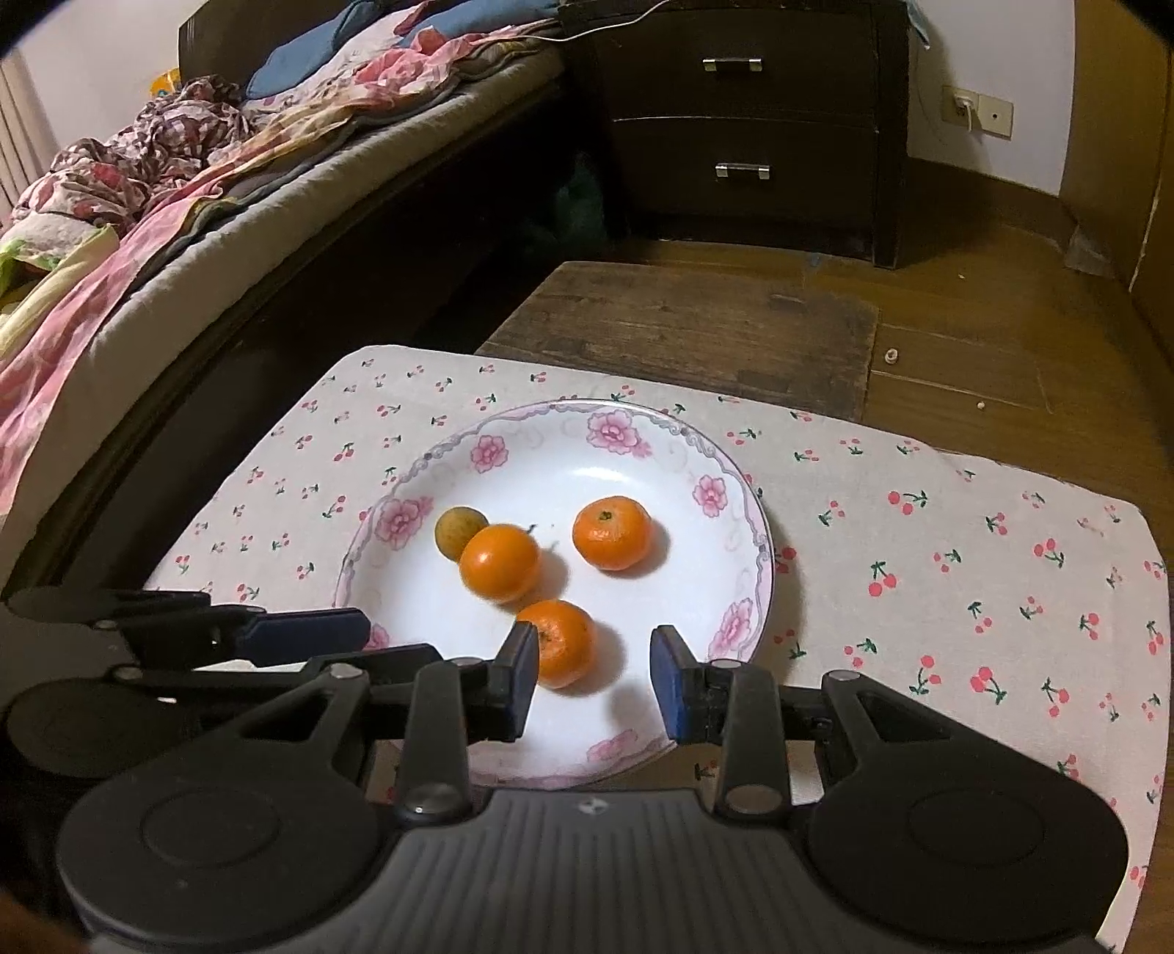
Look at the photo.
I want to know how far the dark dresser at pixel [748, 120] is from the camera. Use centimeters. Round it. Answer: Roughly 70 cm.
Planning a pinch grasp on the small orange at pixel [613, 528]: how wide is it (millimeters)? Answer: The small orange at pixel [613, 528]: about 33 mm.
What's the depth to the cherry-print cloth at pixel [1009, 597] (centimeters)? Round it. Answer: I'd say 19 cm.
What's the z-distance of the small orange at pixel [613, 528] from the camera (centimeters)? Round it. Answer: Estimated at 23 cm.
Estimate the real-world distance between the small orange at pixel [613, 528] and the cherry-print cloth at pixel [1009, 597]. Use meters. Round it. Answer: About 0.19 m apart.
